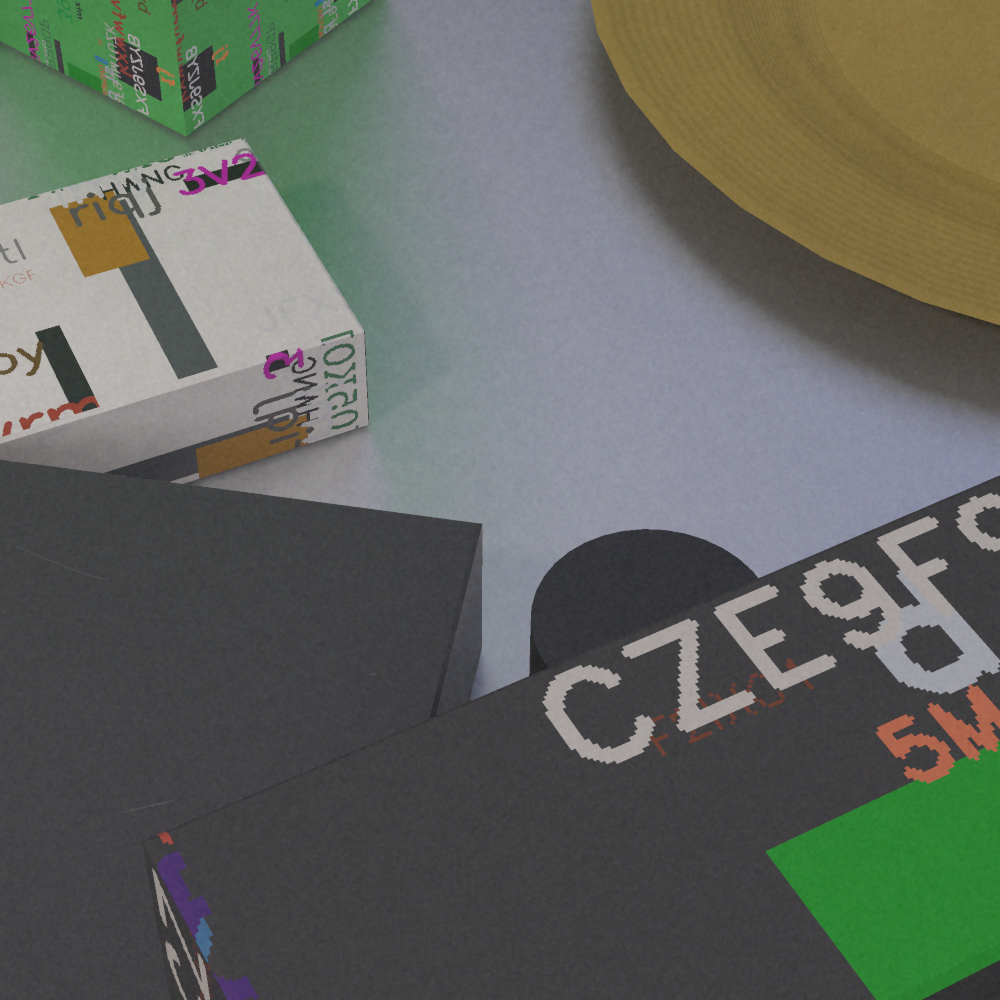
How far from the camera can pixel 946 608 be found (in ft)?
0.655

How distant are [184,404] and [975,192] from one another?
0.184 metres

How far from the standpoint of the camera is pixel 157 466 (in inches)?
18.15

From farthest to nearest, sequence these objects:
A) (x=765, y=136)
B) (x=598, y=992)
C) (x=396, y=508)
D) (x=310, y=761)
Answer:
(x=765, y=136) → (x=396, y=508) → (x=310, y=761) → (x=598, y=992)

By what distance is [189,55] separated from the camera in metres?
0.529

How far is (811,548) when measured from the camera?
1.503 ft

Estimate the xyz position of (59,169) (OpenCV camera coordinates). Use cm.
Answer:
(-9.9, -7.4, 53.5)

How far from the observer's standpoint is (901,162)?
0.526m

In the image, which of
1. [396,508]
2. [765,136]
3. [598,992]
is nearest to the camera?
[598,992]

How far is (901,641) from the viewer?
7.76 inches

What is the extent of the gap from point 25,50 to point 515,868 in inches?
16.47

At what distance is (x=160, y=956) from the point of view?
35.4 centimetres

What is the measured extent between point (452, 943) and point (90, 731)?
21.5 cm

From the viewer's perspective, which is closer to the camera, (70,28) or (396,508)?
(396,508)

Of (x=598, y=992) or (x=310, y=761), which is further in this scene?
(x=310, y=761)

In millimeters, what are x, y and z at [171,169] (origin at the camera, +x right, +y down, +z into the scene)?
(-68, -68, 492)

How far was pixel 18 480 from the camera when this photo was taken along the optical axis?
0.420 m

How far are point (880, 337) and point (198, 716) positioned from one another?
0.185 metres

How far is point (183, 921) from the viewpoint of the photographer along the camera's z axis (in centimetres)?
18.0

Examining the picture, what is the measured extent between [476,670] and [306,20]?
19.4 centimetres

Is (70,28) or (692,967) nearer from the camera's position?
(692,967)

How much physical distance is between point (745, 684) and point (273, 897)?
42 millimetres

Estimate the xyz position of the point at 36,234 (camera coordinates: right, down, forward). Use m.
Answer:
(-0.093, -0.053, 0.478)
